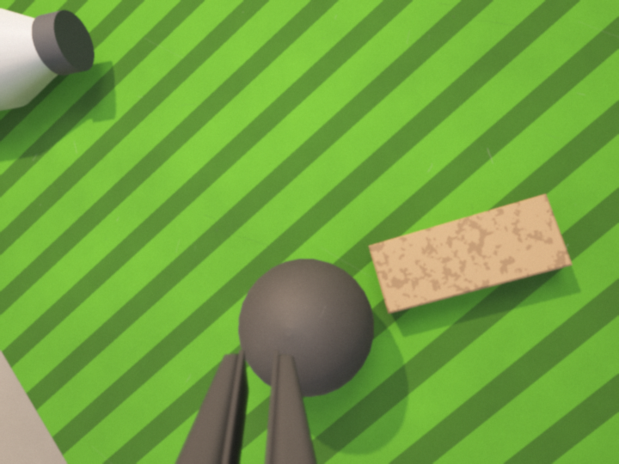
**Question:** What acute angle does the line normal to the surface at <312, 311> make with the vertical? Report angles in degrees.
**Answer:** 23°

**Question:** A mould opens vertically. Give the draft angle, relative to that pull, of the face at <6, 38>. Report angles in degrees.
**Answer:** 64°

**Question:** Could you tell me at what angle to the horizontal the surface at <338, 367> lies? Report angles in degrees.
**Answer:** 50°

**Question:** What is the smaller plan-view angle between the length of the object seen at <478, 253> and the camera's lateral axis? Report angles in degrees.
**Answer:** 15°

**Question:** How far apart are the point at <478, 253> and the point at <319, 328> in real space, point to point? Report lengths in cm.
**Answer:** 8 cm

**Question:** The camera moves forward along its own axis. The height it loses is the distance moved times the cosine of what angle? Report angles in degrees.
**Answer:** 14°

